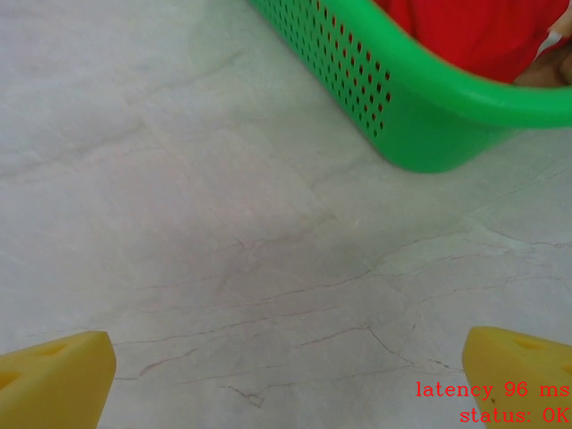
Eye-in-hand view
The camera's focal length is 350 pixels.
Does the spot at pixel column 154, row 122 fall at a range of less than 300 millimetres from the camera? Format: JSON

{"value": true}

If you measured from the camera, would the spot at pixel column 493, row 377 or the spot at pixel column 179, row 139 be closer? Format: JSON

{"value": "spot at pixel column 493, row 377"}

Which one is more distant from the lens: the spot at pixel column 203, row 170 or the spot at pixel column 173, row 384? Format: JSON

{"value": "spot at pixel column 203, row 170"}

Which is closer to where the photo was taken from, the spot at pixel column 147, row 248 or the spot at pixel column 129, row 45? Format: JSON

{"value": "spot at pixel column 147, row 248"}

